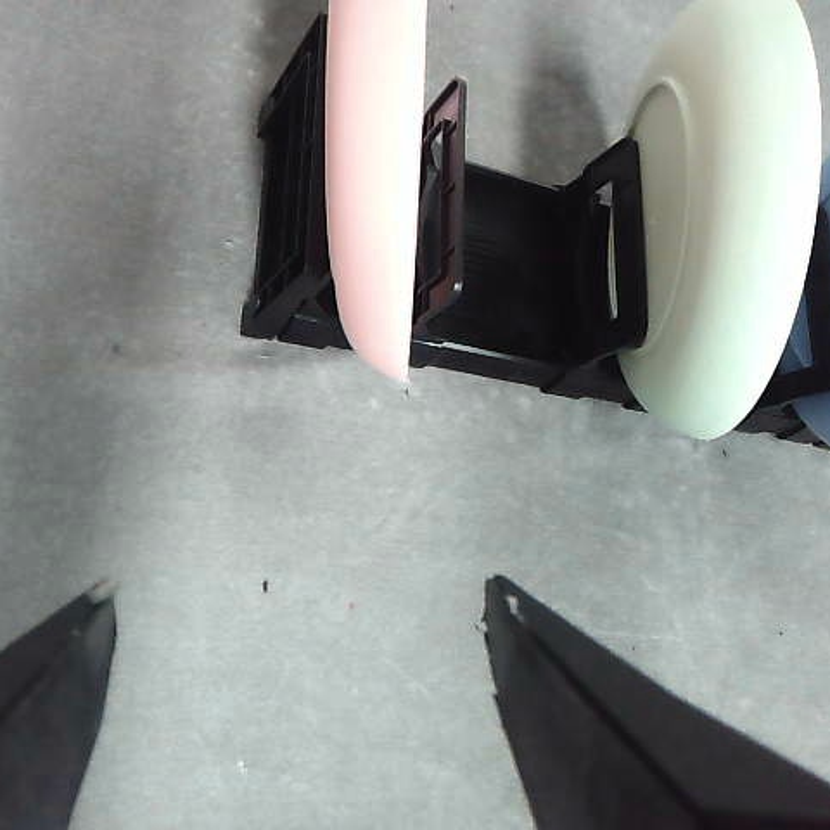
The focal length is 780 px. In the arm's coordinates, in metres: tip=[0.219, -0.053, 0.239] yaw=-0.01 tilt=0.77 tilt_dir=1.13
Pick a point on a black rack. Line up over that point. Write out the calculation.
Black rack: at (540, 315)
Where the gripper would land: (102, 653)
Gap right in the image ~ 0.218 m
Gap up in the image ~ 0.176 m
Image right, in the arm's axes = (cos(yaw), sin(yaw)) = (cos(-0.01), sin(-0.01)) = (1.000, -0.010)
Image up, in the arm's axes = (-sin(yaw), cos(yaw)) = (0.010, 1.000)
Move = gap right * image right + gap up * image up = 0.218 * (1.000, -0.010) + 0.176 * (0.010, 1.000) = (0.220, 0.174) m
Target = tip + move = (0.219, -0.053) + (0.220, 0.174) = (0.439, 0.121) m
Length of the move = sqrt(0.220**2 + 0.174**2) = 0.280 m
Already lined up (within 0.02 m)? 0.280 >= 0.02, so no
